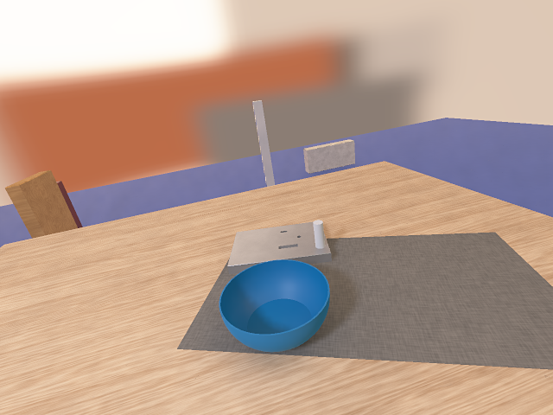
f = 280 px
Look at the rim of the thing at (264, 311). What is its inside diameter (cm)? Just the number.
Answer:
12.0
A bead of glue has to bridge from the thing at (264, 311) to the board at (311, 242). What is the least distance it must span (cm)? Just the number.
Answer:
5.6
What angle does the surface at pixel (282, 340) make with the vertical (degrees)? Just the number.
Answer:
7
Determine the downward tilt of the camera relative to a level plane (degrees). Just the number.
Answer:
23
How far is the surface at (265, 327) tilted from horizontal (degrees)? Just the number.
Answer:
0
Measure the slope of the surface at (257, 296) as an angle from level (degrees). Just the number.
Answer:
49
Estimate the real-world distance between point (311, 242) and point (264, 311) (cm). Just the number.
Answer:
15.3
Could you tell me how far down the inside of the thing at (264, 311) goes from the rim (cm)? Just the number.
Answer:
4.5
